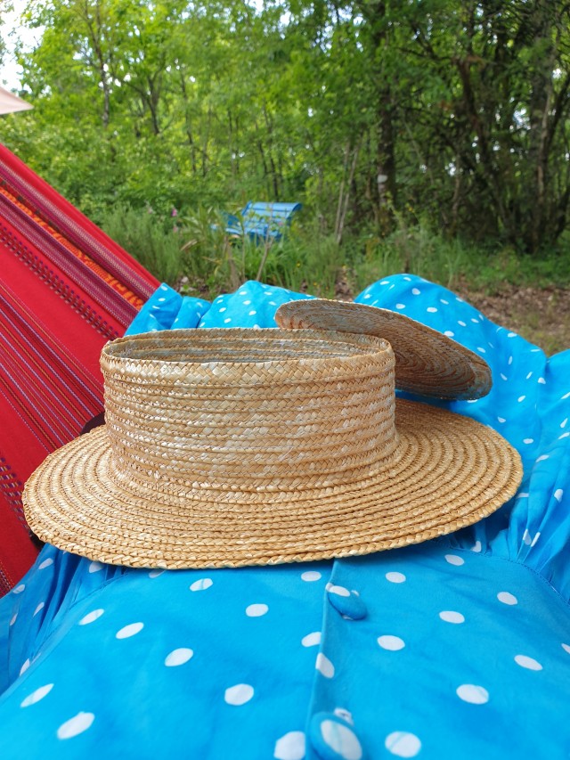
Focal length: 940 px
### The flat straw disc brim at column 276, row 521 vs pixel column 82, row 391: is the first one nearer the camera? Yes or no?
yes

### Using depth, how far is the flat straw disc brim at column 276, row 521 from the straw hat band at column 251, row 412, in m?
0.070 m

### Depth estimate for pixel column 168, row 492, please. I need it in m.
0.608 m

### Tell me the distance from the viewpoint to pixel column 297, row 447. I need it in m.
0.600 m

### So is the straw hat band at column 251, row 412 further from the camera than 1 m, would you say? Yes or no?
no

